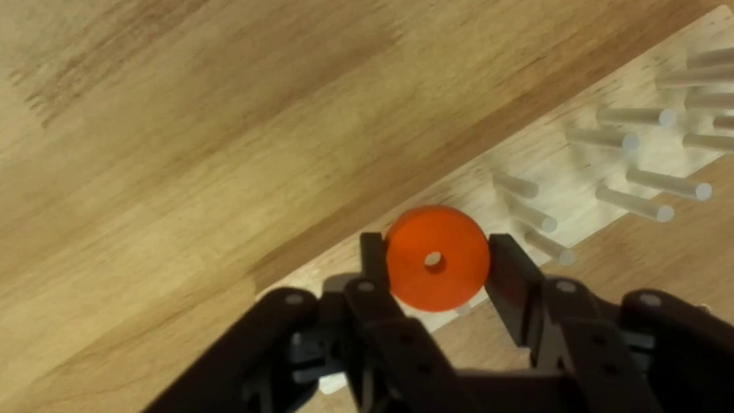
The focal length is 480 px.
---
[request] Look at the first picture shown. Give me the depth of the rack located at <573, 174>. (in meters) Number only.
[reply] 0.195
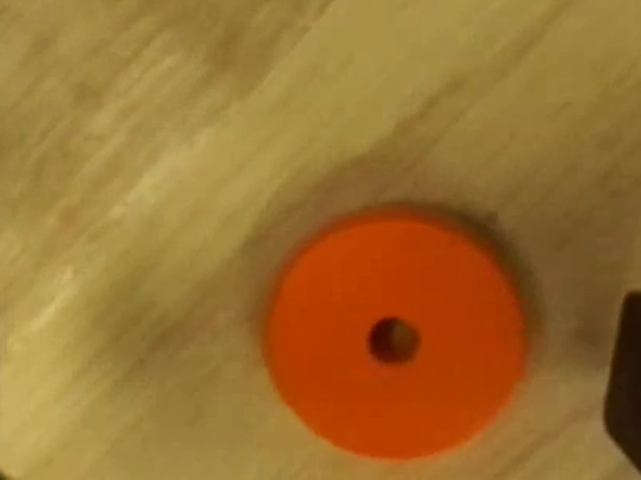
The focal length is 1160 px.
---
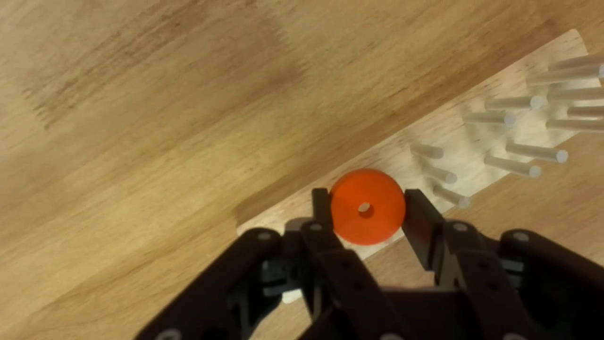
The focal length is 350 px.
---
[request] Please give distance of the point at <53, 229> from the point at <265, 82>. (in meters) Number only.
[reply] 0.142
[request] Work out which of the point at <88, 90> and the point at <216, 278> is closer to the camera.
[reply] point at <216, 278>
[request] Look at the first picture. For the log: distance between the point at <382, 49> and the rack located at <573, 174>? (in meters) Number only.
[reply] 0.091
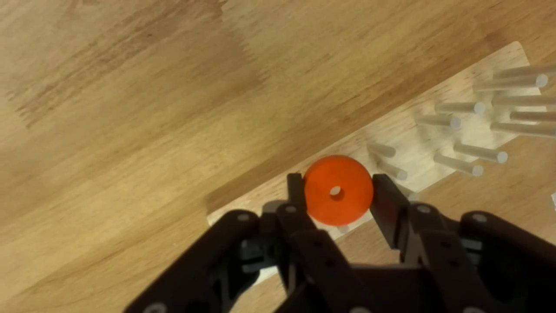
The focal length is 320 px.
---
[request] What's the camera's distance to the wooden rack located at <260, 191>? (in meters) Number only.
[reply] 0.199
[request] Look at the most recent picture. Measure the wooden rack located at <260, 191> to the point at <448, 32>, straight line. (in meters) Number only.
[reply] 0.152
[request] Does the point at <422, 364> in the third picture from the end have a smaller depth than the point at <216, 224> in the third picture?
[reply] yes
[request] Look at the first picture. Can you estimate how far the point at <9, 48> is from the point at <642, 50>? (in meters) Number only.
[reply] 0.244
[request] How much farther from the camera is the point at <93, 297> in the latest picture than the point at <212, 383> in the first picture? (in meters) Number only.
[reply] 0.114
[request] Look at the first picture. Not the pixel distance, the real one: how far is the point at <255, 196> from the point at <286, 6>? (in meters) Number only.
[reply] 0.074
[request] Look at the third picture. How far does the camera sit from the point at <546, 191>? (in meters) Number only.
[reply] 0.214
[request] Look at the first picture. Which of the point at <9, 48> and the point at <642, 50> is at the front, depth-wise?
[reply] point at <9, 48>
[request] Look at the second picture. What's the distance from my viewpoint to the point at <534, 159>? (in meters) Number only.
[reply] 0.177
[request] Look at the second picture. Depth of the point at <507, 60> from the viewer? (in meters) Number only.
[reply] 0.174
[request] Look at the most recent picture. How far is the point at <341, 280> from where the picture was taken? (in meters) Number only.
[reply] 0.080
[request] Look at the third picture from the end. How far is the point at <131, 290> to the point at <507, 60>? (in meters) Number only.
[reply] 0.066
